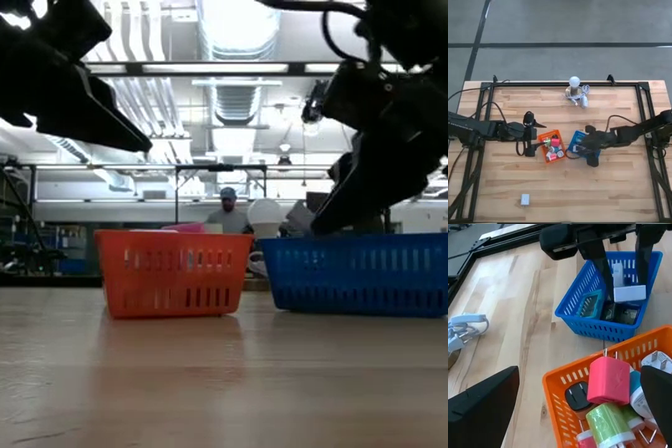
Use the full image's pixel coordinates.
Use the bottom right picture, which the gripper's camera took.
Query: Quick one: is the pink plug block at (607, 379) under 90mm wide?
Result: yep
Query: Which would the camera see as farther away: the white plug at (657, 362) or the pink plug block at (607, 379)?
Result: the white plug
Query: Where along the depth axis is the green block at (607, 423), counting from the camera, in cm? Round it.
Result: 17cm
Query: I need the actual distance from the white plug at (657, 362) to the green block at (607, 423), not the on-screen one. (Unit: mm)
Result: 88mm
